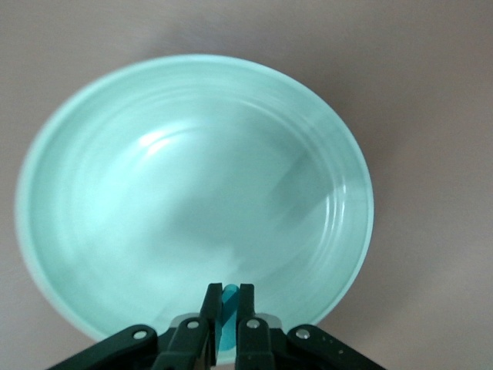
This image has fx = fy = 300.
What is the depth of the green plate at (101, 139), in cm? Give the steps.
Real size ≈ 19.1 cm
Opposite edges: (15, 204), (371, 185)
Size in the image = √((371 - 15)² + (204 - 185)²) = 357 px
Distance = focal length × real size / size in the image = 300 × 19.1 / 357 = 16.1 cm
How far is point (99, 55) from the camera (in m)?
0.158
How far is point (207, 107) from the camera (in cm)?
16.5
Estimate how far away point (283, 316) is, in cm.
21.2
